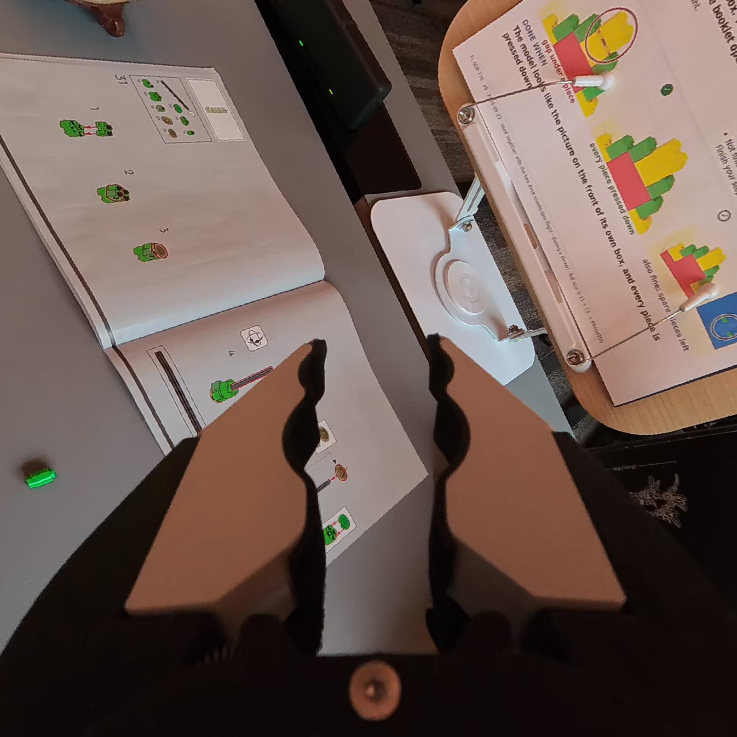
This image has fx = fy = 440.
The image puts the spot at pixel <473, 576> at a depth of 6.7 cm.
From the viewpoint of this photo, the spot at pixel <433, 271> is 46.3 cm away.
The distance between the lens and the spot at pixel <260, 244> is 34.5 cm.
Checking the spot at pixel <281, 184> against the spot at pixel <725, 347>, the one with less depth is the spot at pixel <725, 347>.
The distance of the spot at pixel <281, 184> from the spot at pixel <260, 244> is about 7.4 cm.
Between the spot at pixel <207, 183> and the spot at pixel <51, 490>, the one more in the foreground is the spot at pixel <51, 490>.
